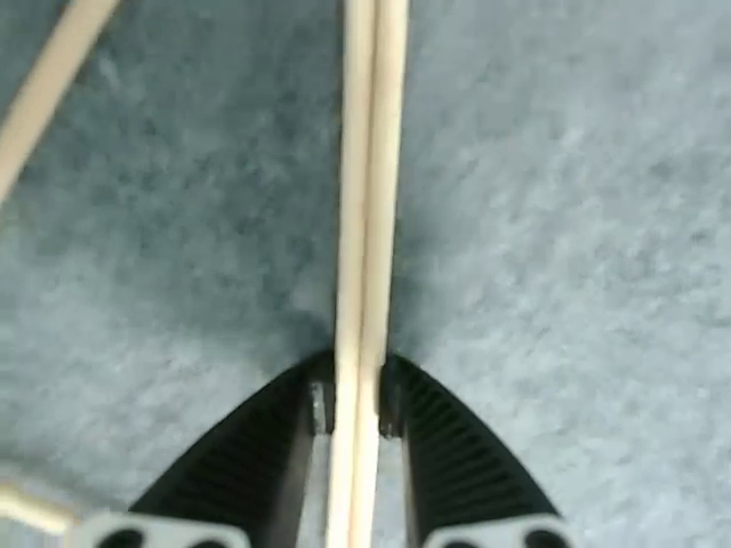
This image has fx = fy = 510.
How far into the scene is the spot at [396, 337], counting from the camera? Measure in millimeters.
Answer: 114 millimeters
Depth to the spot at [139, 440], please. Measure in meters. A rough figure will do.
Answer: 0.12 meters
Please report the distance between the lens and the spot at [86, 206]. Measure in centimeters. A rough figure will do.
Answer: 10 centimeters
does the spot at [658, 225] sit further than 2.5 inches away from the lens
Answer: yes
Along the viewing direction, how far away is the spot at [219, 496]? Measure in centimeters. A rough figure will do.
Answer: 8 centimeters
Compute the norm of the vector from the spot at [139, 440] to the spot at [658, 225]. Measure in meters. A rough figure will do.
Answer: 0.12 meters
